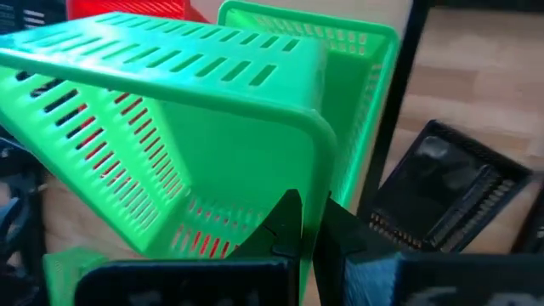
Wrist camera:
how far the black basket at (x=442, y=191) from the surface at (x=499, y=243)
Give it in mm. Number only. 96
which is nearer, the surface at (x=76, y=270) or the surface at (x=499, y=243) surface at (x=499, y=243)
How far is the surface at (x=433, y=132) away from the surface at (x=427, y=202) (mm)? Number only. 96
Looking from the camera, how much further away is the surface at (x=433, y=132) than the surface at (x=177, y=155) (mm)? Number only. 127
